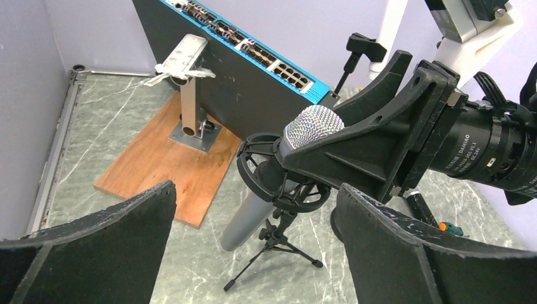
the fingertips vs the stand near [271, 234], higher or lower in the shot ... Higher.
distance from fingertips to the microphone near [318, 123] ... 0.097 meters.
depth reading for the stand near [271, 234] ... 0.498 meters.
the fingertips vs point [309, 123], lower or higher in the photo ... Lower.
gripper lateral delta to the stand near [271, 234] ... Right: 0.011 meters.
